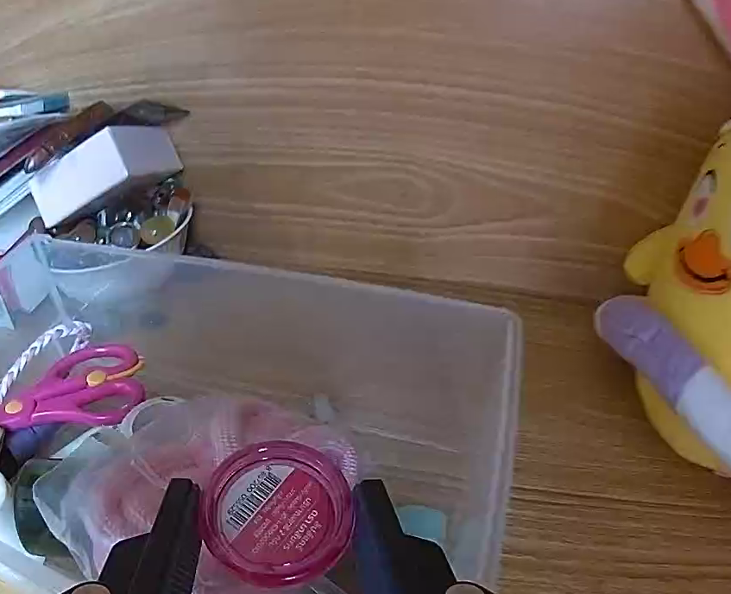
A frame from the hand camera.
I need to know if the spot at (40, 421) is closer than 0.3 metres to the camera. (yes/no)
Yes.
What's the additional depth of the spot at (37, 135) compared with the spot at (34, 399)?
~0.077 metres.
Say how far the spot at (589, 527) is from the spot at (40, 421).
~0.257 metres.
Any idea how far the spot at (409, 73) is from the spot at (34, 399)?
~0.265 metres.
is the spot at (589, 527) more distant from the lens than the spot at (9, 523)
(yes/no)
Yes.
